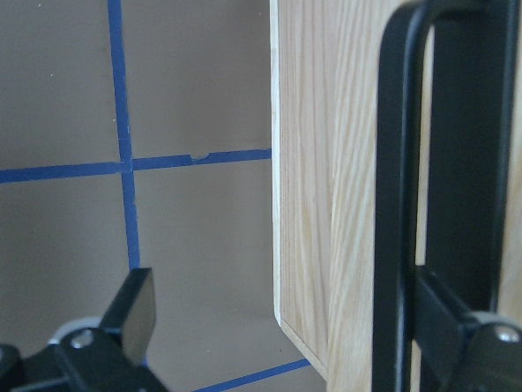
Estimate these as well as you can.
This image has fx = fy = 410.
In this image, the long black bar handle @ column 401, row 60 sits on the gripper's right.
